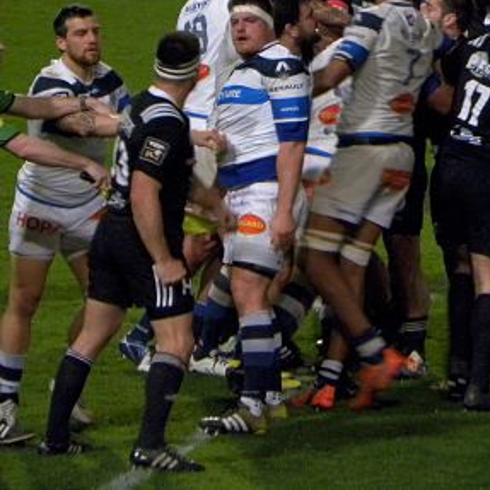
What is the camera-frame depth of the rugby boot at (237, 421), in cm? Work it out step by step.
Edges: (199, 422), (268, 420)
Real size parallel to the image plane ~ 29.8 cm
Apparent size = sqrt((268 - 199)**2 + (422 - 420)**2) = 69 px
Focal length ~ 7240 px
Distance = focal length * real size / apparent size = 7240 * 29.8 / 69 = 3126.8 cm
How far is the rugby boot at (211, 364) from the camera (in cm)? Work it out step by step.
Edges: (191, 358), (230, 365)
Real size parallel to the image plane ~ 18.4 cm
Apparent size = sqrt((230 - 191)**2 + (365 - 358)**2) = 40 px
Distance = focal length * real size / apparent size = 7240 * 18.4 / 40 = 3330.4 cm
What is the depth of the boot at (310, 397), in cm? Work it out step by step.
Edges: (289, 398), (337, 398)
Real size parallel to the image plane ~ 21.4 cm
Apparent size = 337 - 289 = 48 px
Distance = focal length * real size / apparent size = 7240 * 21.4 / 48 = 3227.8 cm
